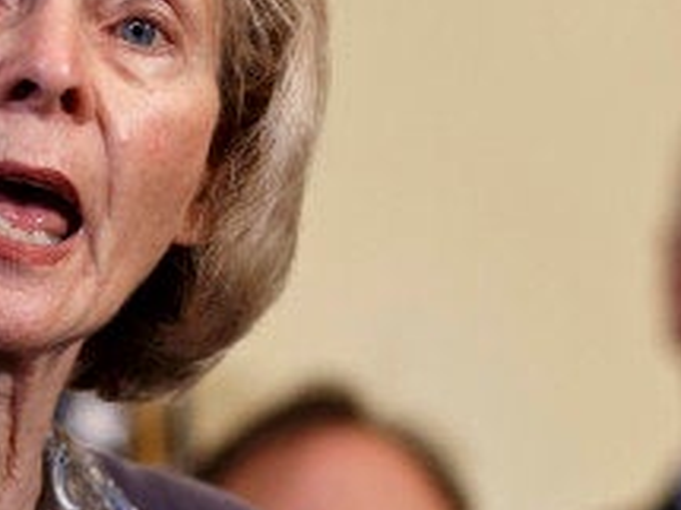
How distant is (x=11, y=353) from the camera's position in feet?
7.78

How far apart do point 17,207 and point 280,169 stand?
12.9 inches

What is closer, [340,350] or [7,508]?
[7,508]

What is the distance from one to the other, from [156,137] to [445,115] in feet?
11.5

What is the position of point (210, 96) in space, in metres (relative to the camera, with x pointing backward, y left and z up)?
(-2.45, 0.10, 0.12)

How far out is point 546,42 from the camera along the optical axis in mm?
5954

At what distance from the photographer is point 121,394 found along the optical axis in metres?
2.68

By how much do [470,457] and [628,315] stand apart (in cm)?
41

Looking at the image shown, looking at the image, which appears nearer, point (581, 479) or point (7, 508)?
point (7, 508)

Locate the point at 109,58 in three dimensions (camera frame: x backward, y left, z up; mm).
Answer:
(-2349, 169, 144)

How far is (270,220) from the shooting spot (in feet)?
8.50

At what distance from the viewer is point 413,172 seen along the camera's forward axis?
5.82 meters

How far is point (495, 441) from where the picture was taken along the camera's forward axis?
5.92 metres

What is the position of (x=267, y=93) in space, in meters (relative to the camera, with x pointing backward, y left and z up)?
(-2.56, 0.06, 0.13)

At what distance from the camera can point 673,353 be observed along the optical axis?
236 inches

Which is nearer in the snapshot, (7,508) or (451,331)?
(7,508)

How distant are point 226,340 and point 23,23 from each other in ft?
1.44

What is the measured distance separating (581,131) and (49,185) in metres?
3.75

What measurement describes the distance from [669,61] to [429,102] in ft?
1.73

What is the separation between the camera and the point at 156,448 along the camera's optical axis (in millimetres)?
5193

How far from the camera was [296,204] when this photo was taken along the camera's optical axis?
2625 mm
